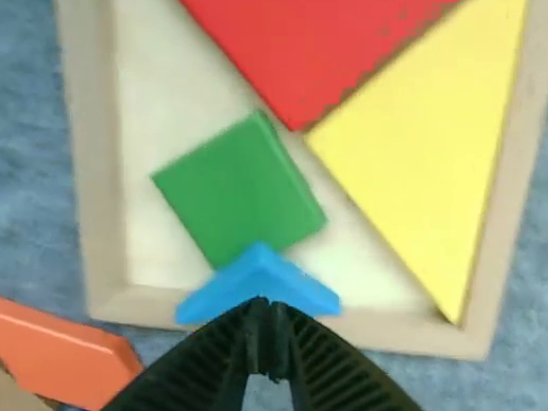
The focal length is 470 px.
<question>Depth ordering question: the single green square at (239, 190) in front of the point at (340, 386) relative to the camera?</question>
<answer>no</answer>
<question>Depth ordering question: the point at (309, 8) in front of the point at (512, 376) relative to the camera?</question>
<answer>yes</answer>
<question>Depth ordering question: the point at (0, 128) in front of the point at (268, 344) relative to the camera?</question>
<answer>no</answer>
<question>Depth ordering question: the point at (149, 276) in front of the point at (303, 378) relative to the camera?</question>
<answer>no</answer>
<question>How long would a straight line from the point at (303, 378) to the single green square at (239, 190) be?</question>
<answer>Straight line: 5.2 centimeters.</answer>
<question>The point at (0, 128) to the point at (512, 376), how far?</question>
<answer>Around 17.0 centimeters.</answer>
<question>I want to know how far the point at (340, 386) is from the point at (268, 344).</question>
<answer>Approximately 2.8 centimeters.</answer>
